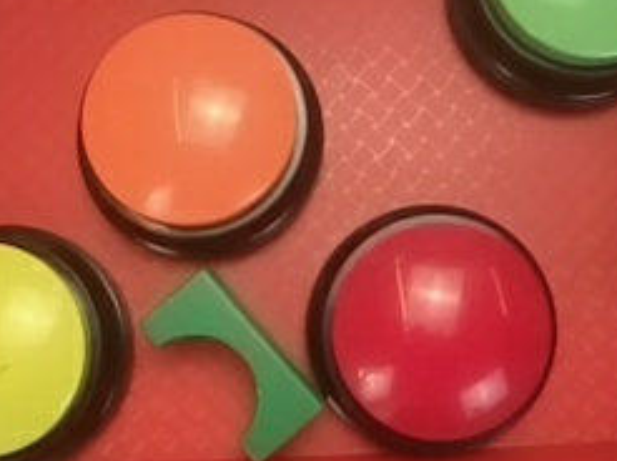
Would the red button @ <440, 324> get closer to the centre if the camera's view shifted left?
no

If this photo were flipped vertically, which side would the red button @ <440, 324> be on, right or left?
right

